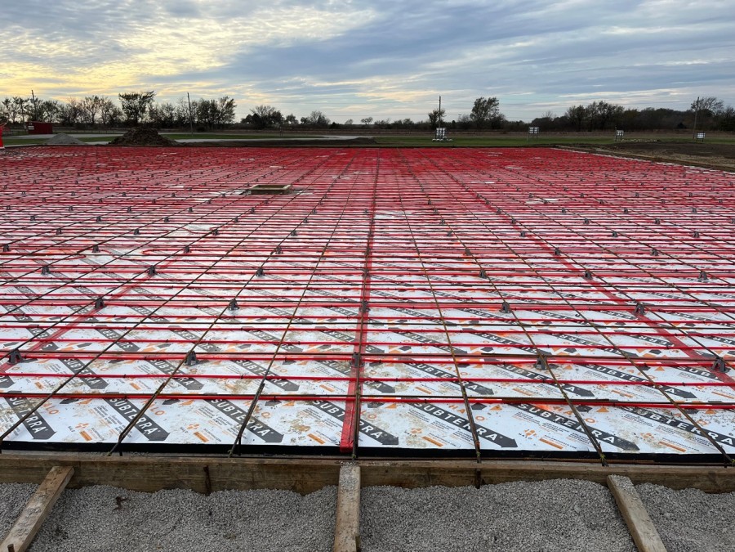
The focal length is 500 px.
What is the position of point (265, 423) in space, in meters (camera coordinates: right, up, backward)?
(-0.73, -1.06, -3.64)

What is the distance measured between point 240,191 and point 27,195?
5.17 metres

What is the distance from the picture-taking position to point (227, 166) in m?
20.0

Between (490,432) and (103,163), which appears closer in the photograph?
(490,432)

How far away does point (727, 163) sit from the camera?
21.0 m

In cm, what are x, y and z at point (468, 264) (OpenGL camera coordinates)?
(145, 16, -723)

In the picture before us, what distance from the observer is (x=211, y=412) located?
377 cm

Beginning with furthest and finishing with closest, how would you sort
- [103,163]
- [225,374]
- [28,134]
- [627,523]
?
[28,134], [103,163], [225,374], [627,523]

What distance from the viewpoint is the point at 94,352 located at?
4676 millimetres

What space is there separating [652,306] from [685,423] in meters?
2.35

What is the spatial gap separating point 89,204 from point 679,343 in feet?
38.5

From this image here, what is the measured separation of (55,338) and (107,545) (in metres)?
2.78

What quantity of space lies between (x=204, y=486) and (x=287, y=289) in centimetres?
330

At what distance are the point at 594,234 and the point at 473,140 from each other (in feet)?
131

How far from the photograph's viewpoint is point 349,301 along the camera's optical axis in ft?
19.2

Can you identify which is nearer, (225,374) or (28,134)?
(225,374)

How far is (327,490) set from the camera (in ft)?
10.5

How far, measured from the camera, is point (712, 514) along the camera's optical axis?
2.98 meters

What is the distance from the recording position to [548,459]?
330 centimetres

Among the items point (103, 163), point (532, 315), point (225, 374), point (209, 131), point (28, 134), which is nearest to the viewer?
point (225, 374)

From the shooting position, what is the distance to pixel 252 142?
37656 mm

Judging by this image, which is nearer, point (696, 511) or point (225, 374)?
point (696, 511)

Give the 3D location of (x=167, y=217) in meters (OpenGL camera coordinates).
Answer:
(-4.00, 1.17, -10.05)
